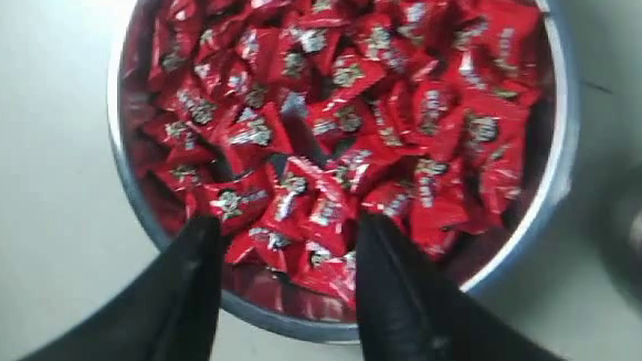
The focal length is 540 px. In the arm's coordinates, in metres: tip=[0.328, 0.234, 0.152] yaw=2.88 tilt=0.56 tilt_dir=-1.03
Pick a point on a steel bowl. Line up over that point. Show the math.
Steel bowl: at (285, 309)
Going straight down, the gripper lands at: (413, 184)
Gap right in the picture: about -0.058 m
Gap up in the picture: about -0.063 m
Picture right, in the arm's axes = (cos(yaw), sin(yaw)) = (cos(2.88), sin(2.88)) = (-0.966, 0.259)
Picture up, in the arm's axes = (-sin(yaw), cos(yaw)) = (-0.259, -0.966)
Move = gap right * picture right + gap up * picture up = -0.058 * (-0.966, 0.259) + (-0.063) * (-0.259, -0.966) = (0.072, 0.046) m
New position = tip + move = (0.328, 0.234) + (0.072, 0.046) = (0.400, 0.280) m
Distance to move = sqrt(0.072^2 + 0.046^2) = 0.085 m
Lined up to begin with (within 0.02 m)? 0.085 >= 0.02, so no
